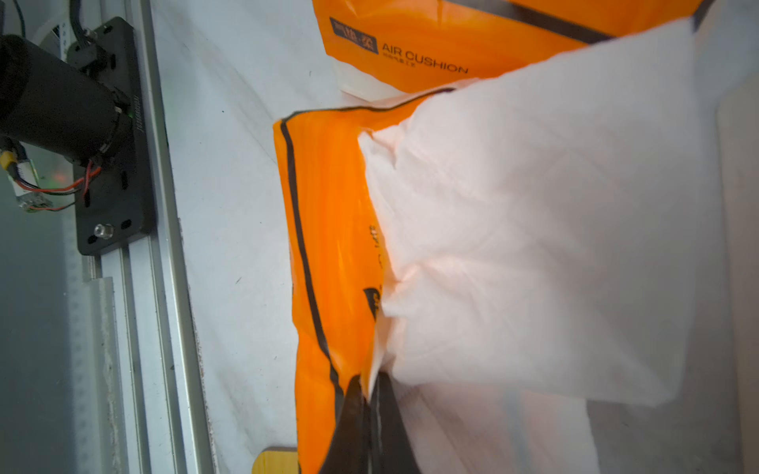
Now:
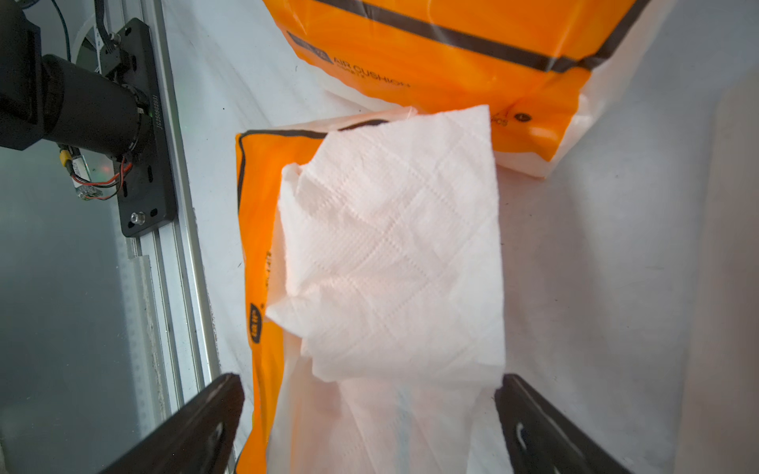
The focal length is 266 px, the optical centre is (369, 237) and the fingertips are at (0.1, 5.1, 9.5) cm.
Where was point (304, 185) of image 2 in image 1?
[405, 157]
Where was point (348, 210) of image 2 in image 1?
[457, 186]
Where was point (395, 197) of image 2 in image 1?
[527, 165]
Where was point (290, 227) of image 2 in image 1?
[388, 205]
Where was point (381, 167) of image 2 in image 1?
[507, 127]
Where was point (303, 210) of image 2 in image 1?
[407, 185]
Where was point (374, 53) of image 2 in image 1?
[438, 35]
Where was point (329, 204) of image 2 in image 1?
[435, 180]
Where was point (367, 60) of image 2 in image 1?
[425, 44]
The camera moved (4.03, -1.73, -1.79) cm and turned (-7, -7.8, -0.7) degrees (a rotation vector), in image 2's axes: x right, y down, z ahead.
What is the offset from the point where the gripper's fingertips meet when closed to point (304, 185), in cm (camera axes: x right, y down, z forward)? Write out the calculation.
Same point in image 1: (405, 157)
Lens distortion: small
Corrected for the turn = (405, 157) rotated by (7, 7.8, 0.7) degrees = (447, 118)
Parallax in x = 447 - 304 = 143 px
Pixels from centre = 447 - 369 = 78 px
Depth = (focal length * move right - pixels from centre * move ahead) / parallax = (266 * 4.03 - 78 * (-1.79)) / 143 = (1071.98 - (-139.62)) / 143 = 1211.6 / 143 = 8.5 cm
Right of the camera: about -2.1 cm
Down from the camera: about -1.5 cm
From the fingertips = (right, down, depth) - fingertips = (-2.1, -1.5, 8.5) - (0.1, 5.1, 9.5) = (-2.2, -6.6, -1.0) cm
If I closed now, would that point be between the fingertips? no
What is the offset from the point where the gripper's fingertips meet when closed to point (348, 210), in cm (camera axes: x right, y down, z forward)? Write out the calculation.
Same point in image 1: (457, 186)
Lens distortion: small
Corrected for the turn = (457, 186) rotated by (7, 7.8, 0.7) degrees = (504, 149)
Parallax in x = 504 - 348 = 156 px
Pixels from centre = 504 - 369 = 135 px
Depth = (focal length * move right - pixels from centre * move ahead) / parallax = (266 * 4.03 - 135 * (-1.79)) / 156 = (1071.98 - (-241.65)) / 156 = 1313.63 / 156 = 8.4 cm
Right of the camera = (x - centre x) * depth / focal length = (348 - 369) * 8.4 / 266 = -0.7 cm
Down from the camera = (y - centre y) * depth / focal length = (210 - 237) * 8.4 / 266 = -0.9 cm
From the fingertips = (right, down, depth) - fingertips = (-0.7, -0.9, 8.4) - (0.1, 5.1, 9.5) = (-0.8, -6.0, -1.1) cm
If I closed now, would that point be between the fingertips? no
